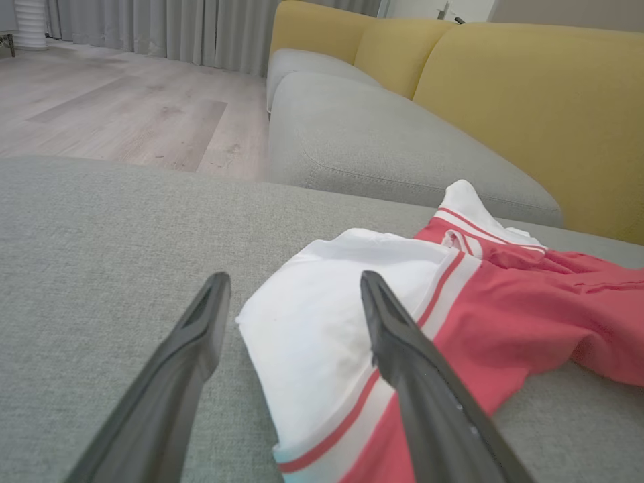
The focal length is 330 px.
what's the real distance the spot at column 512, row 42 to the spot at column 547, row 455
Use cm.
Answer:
117.7 centimetres
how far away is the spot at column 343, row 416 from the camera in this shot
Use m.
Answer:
0.122 metres
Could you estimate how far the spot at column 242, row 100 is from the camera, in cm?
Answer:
221.6 centimetres
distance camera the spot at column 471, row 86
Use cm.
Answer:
112.7 centimetres
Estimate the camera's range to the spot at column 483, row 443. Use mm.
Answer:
59 millimetres
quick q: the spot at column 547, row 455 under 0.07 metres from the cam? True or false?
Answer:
False
